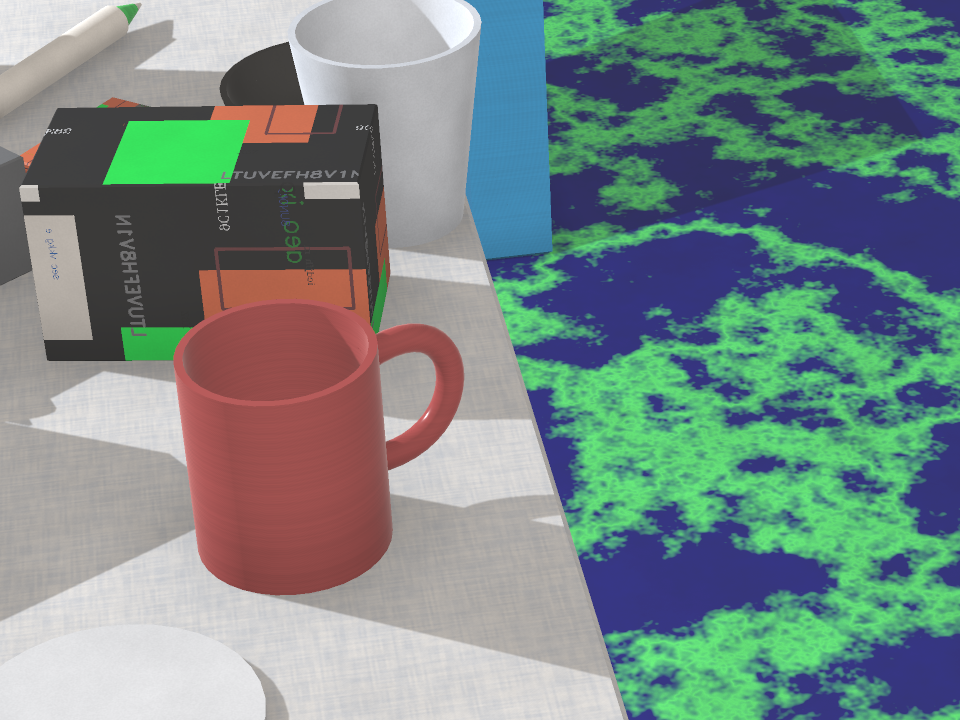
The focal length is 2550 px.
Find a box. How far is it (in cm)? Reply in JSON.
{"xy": [200, 220], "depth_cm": 94.7}
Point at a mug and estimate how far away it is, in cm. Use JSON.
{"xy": [304, 455], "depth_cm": 82.3}
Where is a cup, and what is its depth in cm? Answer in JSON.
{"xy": [401, 95], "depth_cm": 100.2}
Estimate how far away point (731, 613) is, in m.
2.003
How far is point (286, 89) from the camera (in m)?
1.161
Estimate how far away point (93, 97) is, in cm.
118.5
